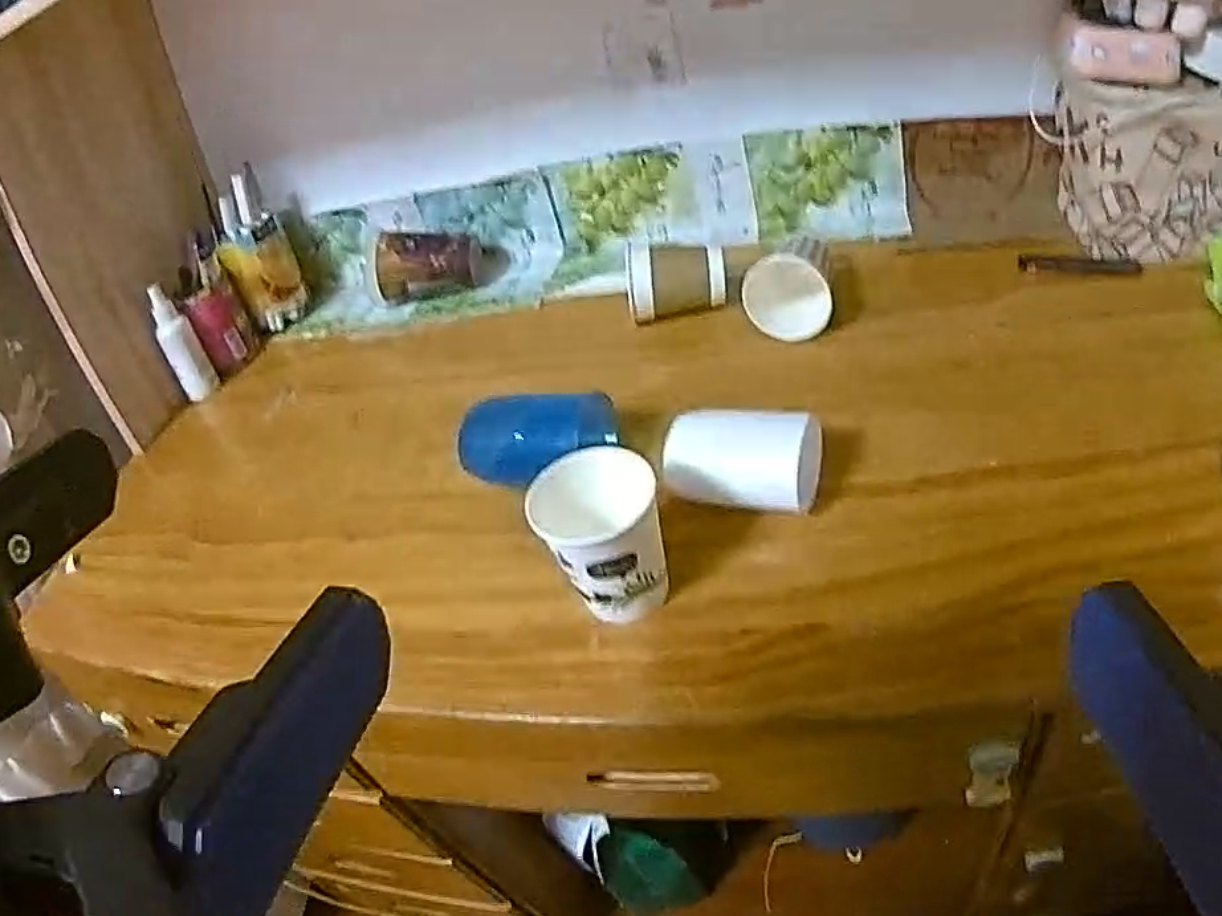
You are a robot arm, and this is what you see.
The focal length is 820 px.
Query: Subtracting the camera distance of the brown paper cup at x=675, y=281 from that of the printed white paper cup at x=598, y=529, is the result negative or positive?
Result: negative
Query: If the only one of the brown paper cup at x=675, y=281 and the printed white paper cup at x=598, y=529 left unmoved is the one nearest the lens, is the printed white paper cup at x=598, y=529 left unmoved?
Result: yes
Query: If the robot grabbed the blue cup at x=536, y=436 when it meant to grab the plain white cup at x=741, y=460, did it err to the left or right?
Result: left
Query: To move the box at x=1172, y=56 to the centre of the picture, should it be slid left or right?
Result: left
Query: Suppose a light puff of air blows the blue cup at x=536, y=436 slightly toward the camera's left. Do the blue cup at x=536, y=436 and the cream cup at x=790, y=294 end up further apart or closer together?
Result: further apart
